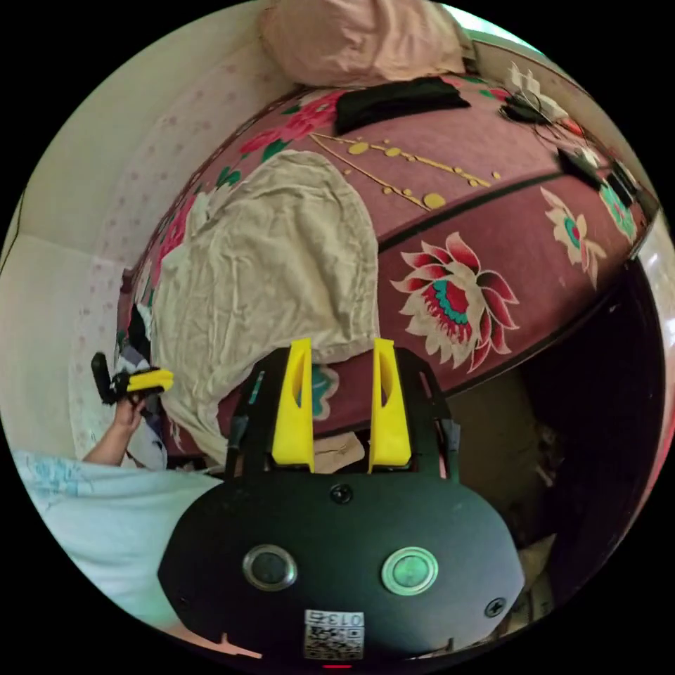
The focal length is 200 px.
In camera coordinates, point 415,183 has a depth of 10.5 inches.
Between point 440,196 and point 275,177, the nearer to the camera turns out to be point 440,196.
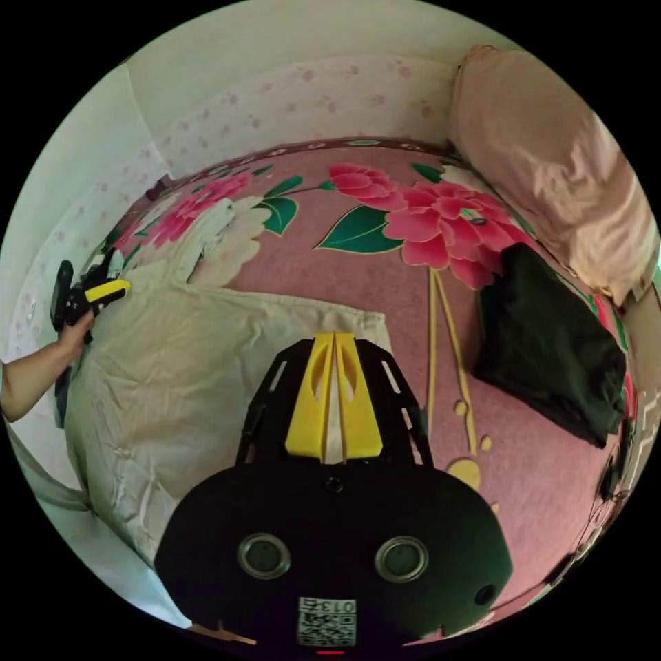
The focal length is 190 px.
In camera coordinates, point 394,288 has a depth of 11.7 inches.
Between point 484,414 and point 217,261, the nearer to the camera turns out to be point 484,414.
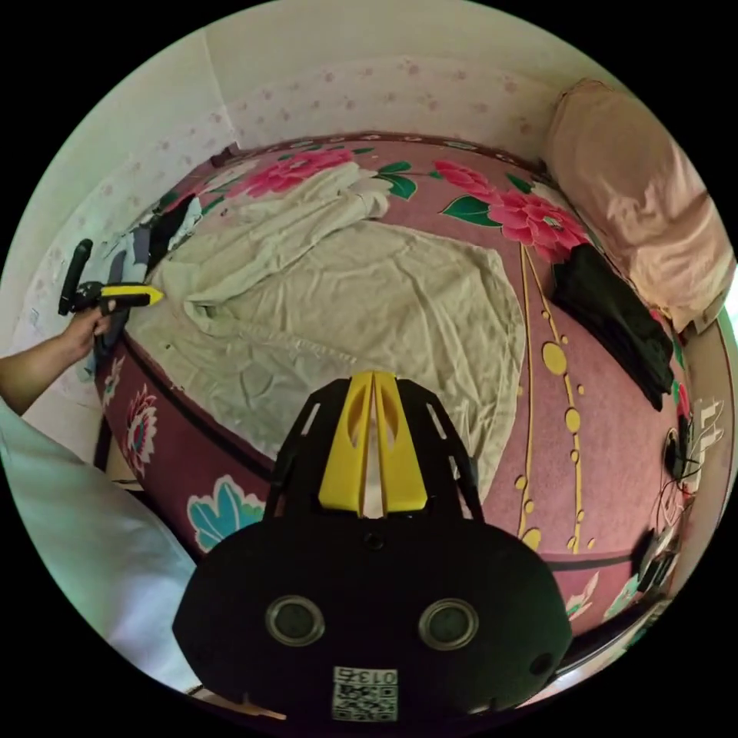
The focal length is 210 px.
In camera coordinates, point 510,388 has a depth of 10.4 inches.
